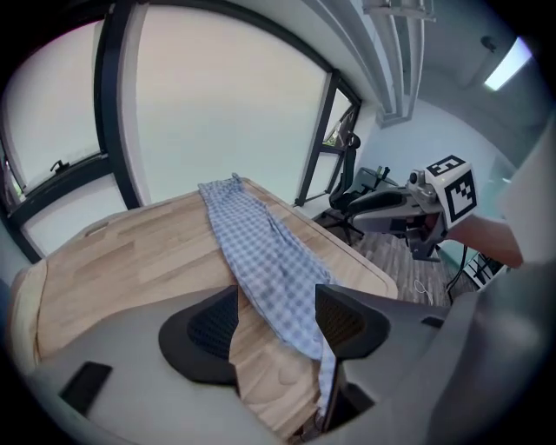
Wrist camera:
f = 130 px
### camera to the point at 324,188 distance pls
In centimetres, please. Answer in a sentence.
From the look of it, the point at 324,188 is 232.0 centimetres from the camera.

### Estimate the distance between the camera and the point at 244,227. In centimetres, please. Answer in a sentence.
Looking through the camera, the point at 244,227 is about 36.9 centimetres away.

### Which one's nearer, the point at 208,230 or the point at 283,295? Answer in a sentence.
Out of the point at 208,230 and the point at 283,295, closest to the camera is the point at 283,295.

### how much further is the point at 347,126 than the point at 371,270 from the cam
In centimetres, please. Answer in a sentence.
Compared with the point at 371,270, the point at 347,126 is farther from the lens by 138.5 centimetres.

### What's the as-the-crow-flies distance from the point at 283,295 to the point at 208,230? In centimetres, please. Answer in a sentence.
The Euclidean distance from the point at 283,295 to the point at 208,230 measures 26.2 centimetres.

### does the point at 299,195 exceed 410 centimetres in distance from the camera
no

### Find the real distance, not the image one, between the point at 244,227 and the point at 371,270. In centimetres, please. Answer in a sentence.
The vector from the point at 244,227 to the point at 371,270 has a length of 38.9 centimetres.

